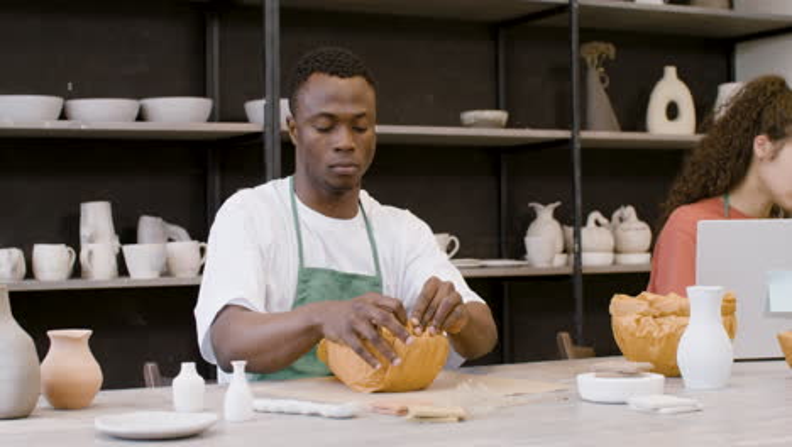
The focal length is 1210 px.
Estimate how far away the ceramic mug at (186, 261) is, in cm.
363.9
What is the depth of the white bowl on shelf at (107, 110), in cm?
353.7
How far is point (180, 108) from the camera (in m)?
3.63
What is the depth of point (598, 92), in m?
4.35
